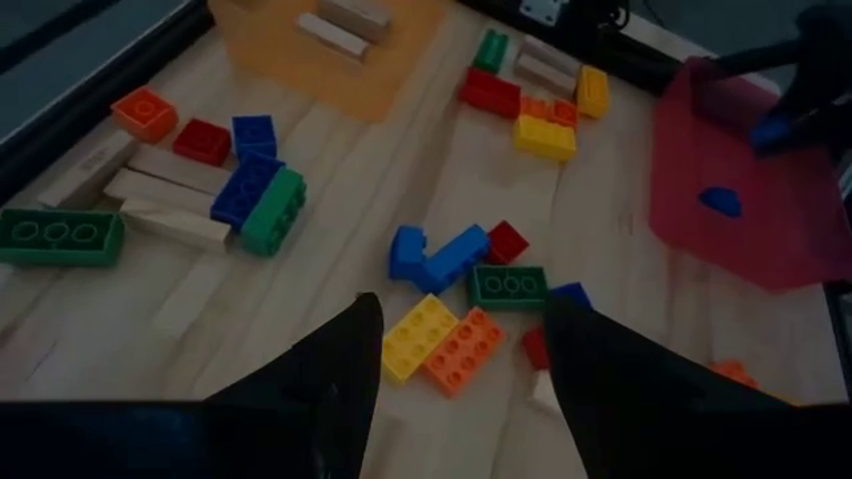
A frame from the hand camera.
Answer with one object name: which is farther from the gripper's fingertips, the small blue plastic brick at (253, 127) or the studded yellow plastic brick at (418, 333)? small blue plastic brick
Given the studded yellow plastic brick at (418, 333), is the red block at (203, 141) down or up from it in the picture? up
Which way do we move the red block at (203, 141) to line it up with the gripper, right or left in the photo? right
